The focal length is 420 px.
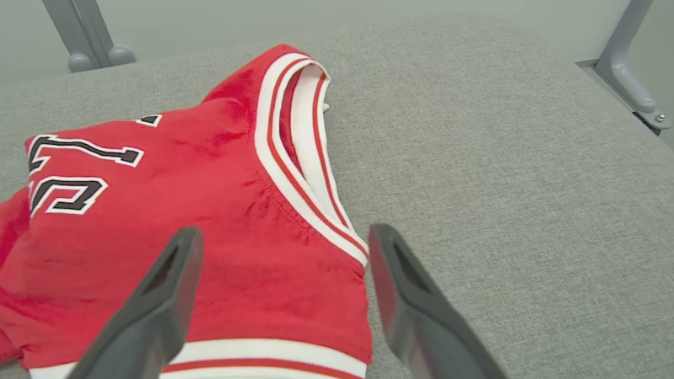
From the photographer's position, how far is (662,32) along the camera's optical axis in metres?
0.894

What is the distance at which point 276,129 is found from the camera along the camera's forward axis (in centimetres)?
24.7

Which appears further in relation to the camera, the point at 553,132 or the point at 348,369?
the point at 553,132

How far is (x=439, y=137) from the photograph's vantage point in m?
0.326

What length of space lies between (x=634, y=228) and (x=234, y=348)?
0.840 ft

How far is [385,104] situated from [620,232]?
178 mm

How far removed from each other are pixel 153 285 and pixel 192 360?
105mm

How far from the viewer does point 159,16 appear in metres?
0.620

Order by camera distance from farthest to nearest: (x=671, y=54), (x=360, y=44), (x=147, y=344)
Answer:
1. (x=671, y=54)
2. (x=360, y=44)
3. (x=147, y=344)

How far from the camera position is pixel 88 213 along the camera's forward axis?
0.586 ft

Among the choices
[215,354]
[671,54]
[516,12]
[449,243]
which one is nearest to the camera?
[215,354]

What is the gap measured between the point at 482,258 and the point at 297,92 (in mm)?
154

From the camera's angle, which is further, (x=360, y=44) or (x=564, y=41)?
(x=564, y=41)

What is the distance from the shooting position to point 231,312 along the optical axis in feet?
0.595

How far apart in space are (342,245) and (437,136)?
145mm

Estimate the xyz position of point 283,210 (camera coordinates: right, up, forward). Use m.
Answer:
(-0.027, -0.011, 0.213)

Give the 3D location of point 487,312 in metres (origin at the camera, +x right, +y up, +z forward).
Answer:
(0.081, -0.067, 0.239)

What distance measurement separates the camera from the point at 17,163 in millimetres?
282

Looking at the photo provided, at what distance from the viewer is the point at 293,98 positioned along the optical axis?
276mm

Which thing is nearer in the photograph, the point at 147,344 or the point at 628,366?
the point at 147,344

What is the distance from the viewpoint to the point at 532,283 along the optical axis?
253 mm

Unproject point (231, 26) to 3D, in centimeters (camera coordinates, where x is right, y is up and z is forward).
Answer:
(-17.0, 26.5, 66.5)

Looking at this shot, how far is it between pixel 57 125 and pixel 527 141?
368 mm
